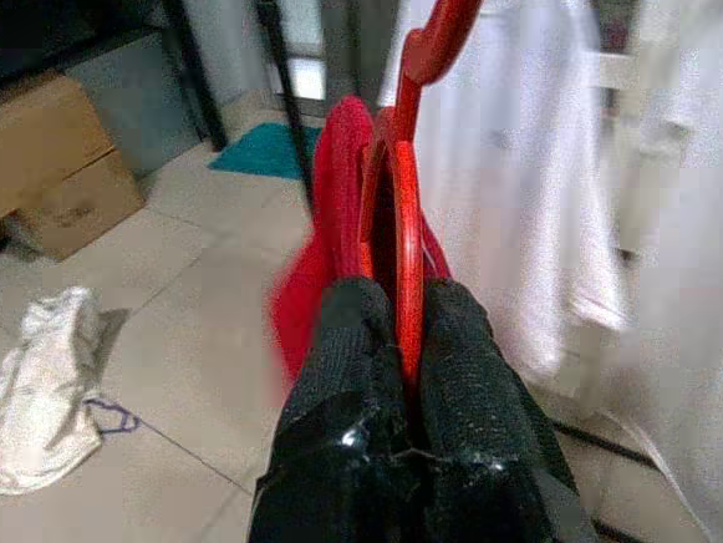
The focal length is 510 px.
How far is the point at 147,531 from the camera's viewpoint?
853 mm

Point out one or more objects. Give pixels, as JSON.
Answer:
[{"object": "red hanger", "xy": [401, 206]}]

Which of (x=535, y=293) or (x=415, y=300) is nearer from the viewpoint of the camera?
(x=415, y=300)

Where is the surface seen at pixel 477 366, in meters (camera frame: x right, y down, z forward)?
(0.015, 0.012, 0.066)

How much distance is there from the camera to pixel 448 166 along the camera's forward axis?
1.725ft

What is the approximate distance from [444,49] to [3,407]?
130.5 centimetres

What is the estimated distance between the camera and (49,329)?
1.105 meters

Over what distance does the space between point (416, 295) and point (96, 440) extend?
3.639ft

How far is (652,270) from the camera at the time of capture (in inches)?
22.56

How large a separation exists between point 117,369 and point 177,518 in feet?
1.321

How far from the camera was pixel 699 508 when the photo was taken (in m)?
0.682

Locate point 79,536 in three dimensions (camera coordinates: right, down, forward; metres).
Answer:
(-0.482, 0.452, 0.865)

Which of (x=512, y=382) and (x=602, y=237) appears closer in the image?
(x=512, y=382)

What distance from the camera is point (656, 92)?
1.555ft

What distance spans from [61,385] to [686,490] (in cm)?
112.5

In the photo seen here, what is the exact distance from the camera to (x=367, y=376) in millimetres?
63

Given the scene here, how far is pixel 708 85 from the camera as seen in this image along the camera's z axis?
43.8cm

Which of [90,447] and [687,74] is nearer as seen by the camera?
[687,74]
